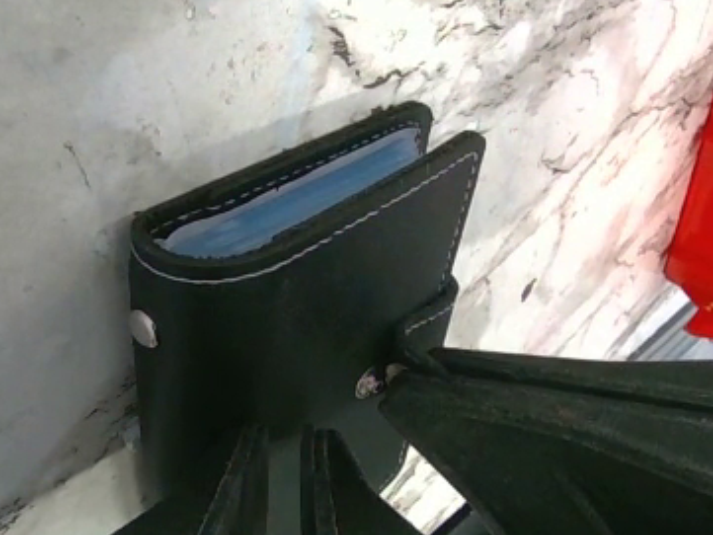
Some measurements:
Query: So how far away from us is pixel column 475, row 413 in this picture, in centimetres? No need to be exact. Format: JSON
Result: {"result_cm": 15}
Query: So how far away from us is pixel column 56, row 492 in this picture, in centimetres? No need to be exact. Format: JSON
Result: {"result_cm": 13}
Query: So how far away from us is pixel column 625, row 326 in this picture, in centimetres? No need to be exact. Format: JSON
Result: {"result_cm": 45}
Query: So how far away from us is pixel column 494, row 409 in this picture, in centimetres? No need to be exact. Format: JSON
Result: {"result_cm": 15}
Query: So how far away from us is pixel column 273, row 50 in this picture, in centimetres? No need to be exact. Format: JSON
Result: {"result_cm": 12}
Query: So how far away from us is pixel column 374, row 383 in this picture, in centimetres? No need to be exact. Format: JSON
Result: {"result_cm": 17}
